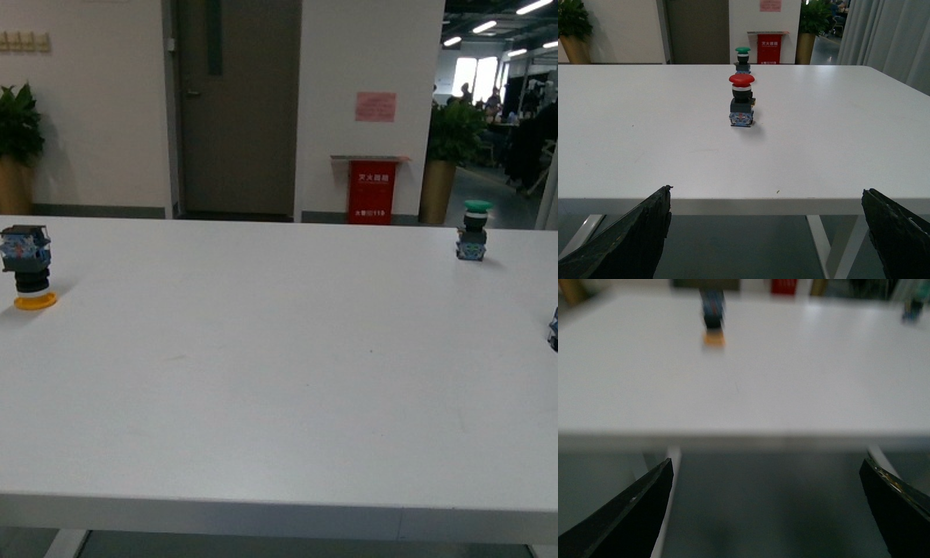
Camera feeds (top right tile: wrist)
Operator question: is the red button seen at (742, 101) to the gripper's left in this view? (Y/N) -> Y
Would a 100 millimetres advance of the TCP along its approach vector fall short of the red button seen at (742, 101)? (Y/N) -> Y
